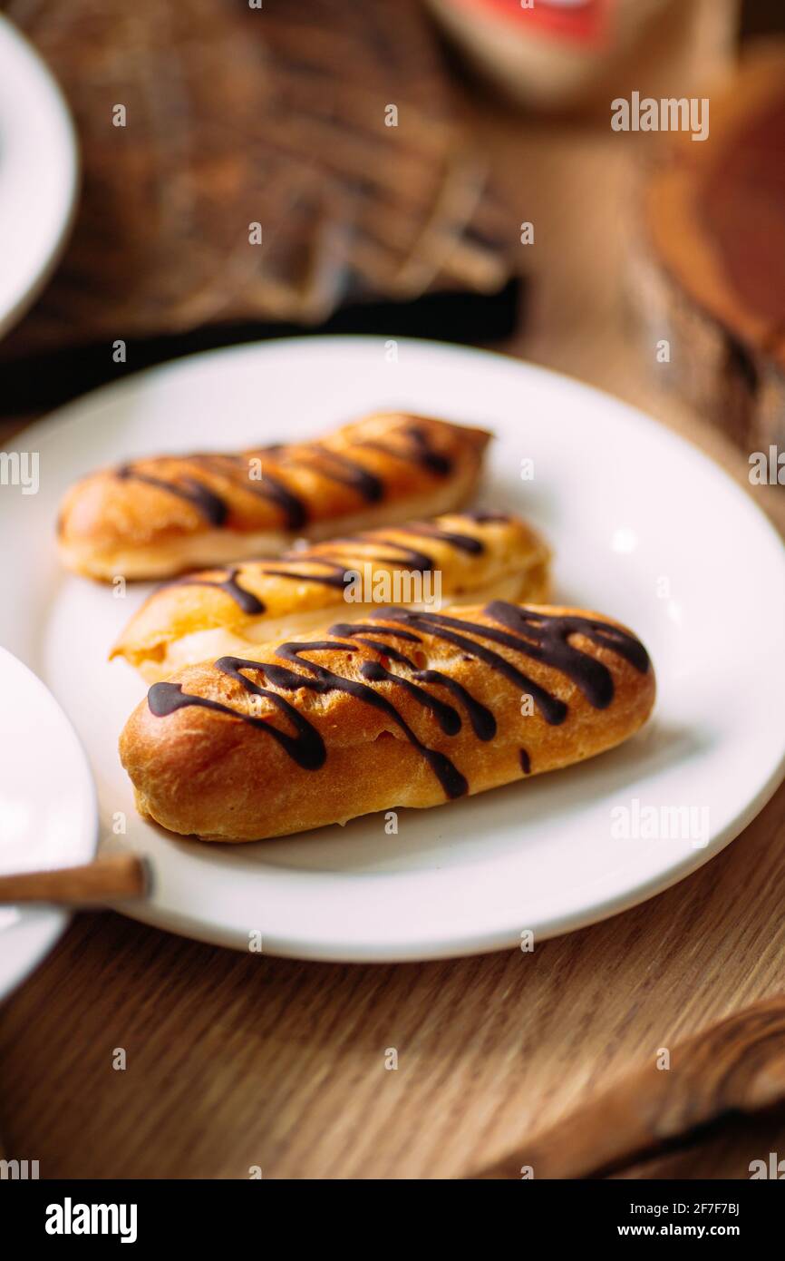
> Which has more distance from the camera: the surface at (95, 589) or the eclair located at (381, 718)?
the surface at (95, 589)
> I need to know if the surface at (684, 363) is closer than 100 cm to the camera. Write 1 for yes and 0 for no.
1
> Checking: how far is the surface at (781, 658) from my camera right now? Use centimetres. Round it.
51 cm
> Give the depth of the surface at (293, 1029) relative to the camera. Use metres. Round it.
0.45 m
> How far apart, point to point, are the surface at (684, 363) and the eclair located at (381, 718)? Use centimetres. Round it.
23 cm
